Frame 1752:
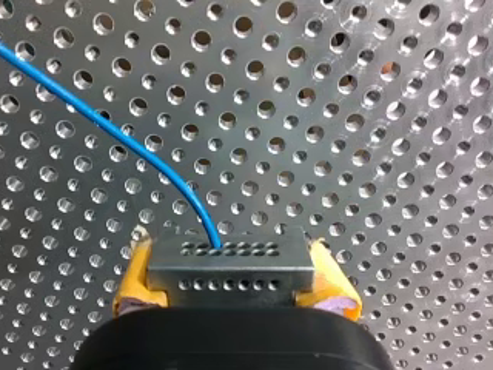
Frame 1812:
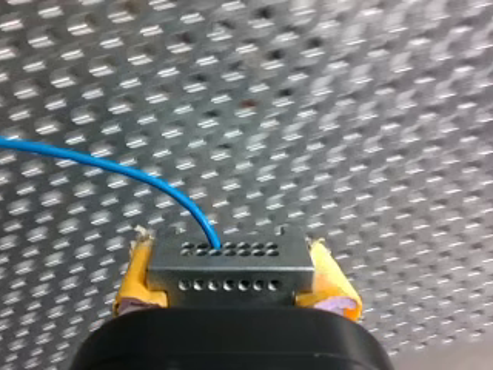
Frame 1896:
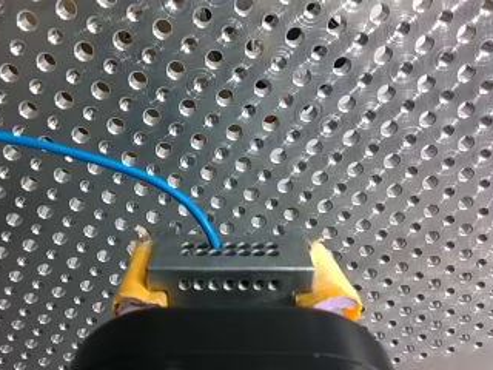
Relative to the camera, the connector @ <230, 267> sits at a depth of 111 millimetres.
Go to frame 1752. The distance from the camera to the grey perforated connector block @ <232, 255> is 117 millimetres.
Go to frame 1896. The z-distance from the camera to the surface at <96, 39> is 222 millimetres.
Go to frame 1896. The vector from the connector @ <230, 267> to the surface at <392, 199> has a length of 189 millimetres.
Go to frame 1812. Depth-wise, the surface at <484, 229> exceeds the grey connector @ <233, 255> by 174 millimetres.
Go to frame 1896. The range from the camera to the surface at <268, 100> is 242 millimetres.
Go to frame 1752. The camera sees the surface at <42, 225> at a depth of 258 millimetres.
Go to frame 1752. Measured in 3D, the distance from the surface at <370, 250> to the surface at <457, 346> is 103 millimetres.
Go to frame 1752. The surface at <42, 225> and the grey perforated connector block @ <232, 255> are 180 millimetres apart.
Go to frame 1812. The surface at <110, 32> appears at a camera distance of 214 millimetres.
